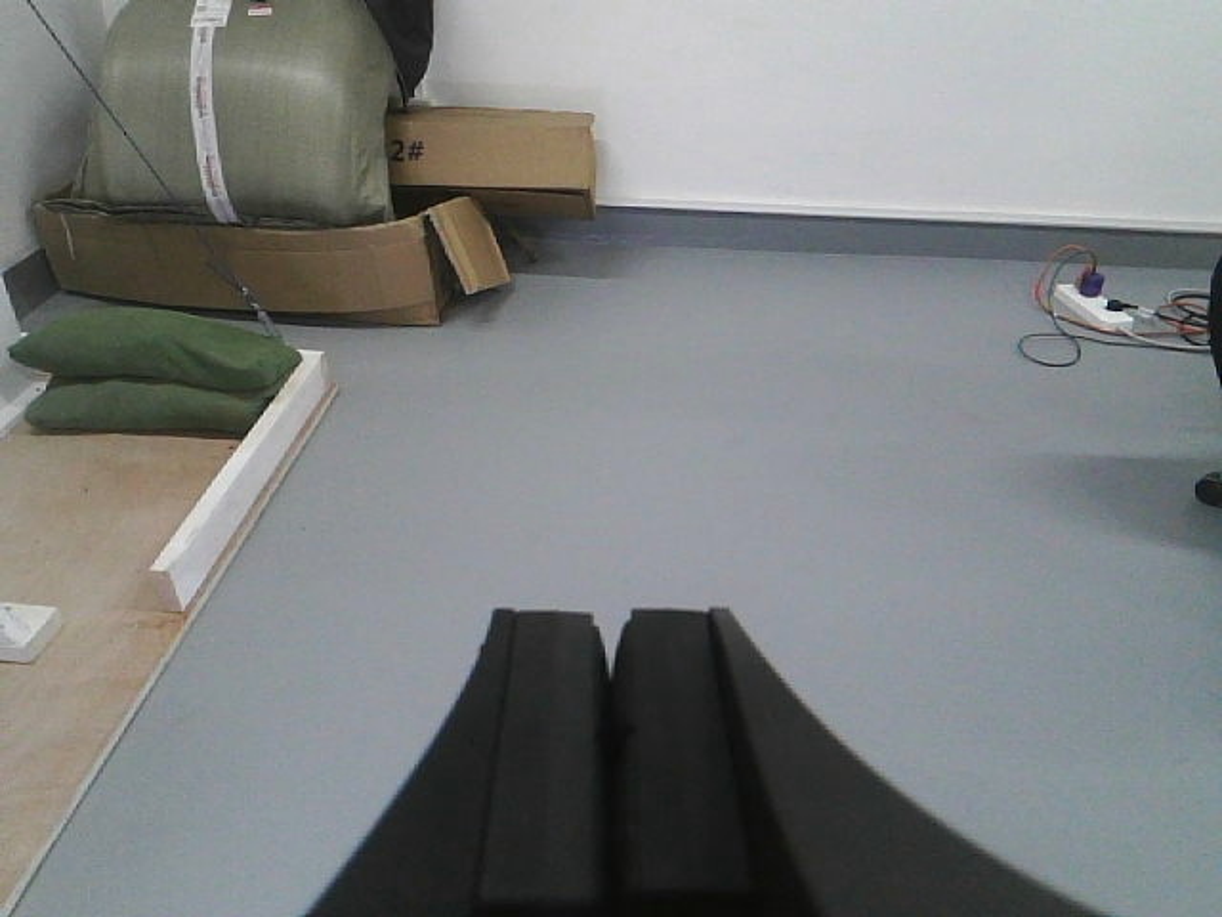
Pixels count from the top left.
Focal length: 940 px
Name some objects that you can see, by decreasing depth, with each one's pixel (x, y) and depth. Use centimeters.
white power strip: [1070, 302], 230.5 cm
cardboard box: [512, 161], 223.0 cm
cardboard box: [405, 272], 209.4 cm
large green packed bag: [302, 90], 195.3 cm
green fabric cushion: [69, 404], 173.0 cm
green fabric cushion: [119, 341], 169.7 cm
light wooden board: [84, 520], 154.3 cm

